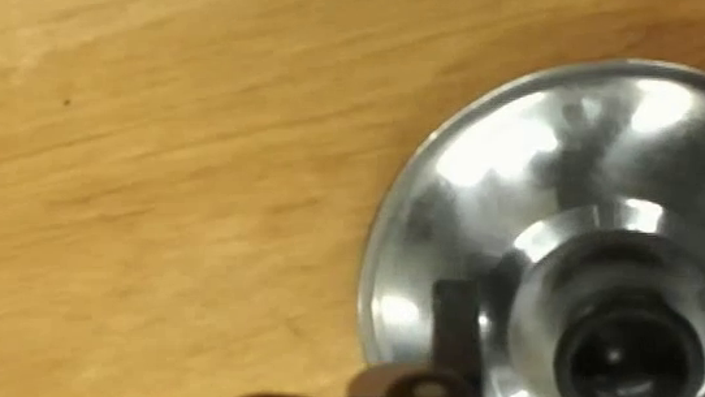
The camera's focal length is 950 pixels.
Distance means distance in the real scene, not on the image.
[request] Tell me how far it is between the point at (138, 0) and the point at (640, 348).
[reply] 4.3 in
[request] From the point at (8, 198), how far is the point at (401, 91)?
[reply] 3.2 in
[request] how far away is the point at (401, 91) from the camera in this shot
[reply] 7.0 in
[request] Do you think the point at (272, 322) or the point at (640, 348) is closer to the camera?
[reply] the point at (640, 348)
[request] Check whether the distance from the camera to the point at (8, 198) exceeds 3 in. Return a boolean.
[reply] true
[request] the depth at the point at (95, 359)?
[reply] 8.1 in
[request] I want to know how far the point at (656, 365) is from the camera.
[reply] 6.1 in
[request] What's the range from the camera to the point at (138, 0)?
[reply] 7.2 in
